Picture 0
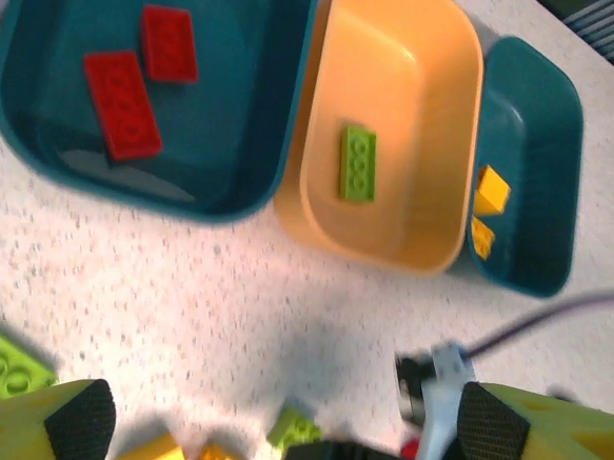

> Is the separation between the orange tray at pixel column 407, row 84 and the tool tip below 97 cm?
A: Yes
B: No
A: Yes
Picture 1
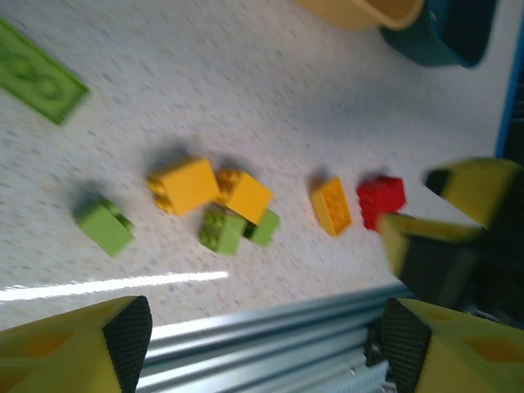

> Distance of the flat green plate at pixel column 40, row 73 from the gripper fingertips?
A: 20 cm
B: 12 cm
A: 20 cm
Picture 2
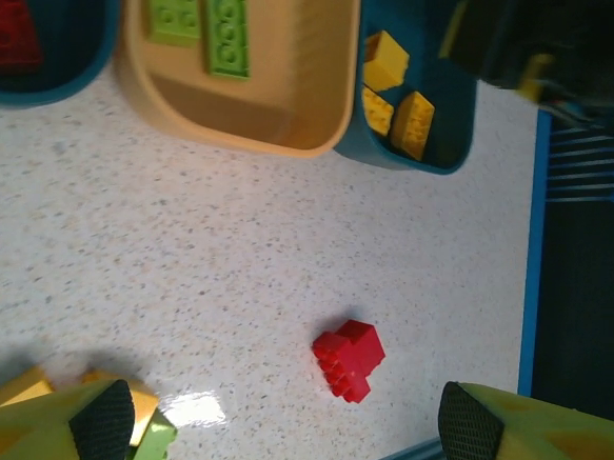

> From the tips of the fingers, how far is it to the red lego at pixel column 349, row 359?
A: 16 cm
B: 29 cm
B: 29 cm
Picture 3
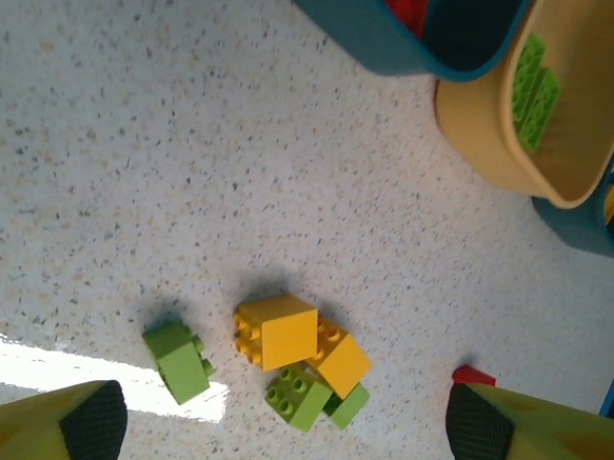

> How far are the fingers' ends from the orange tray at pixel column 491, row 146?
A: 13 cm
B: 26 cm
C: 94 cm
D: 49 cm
B: 26 cm
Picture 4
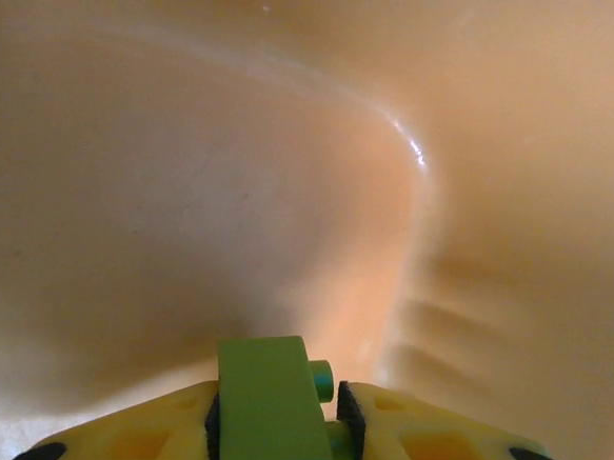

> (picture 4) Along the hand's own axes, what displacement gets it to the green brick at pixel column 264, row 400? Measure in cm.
left by 0 cm, then up by 1 cm, then back by 1 cm
